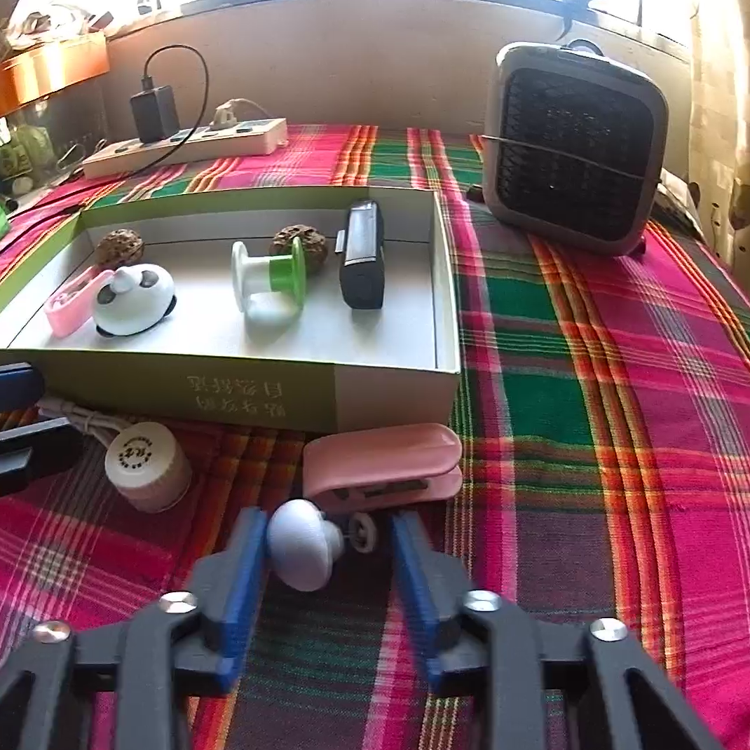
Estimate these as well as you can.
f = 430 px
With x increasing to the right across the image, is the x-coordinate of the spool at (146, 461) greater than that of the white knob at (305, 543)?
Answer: no
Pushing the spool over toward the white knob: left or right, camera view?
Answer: right
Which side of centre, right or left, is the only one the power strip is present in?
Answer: left
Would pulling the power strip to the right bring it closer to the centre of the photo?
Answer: yes
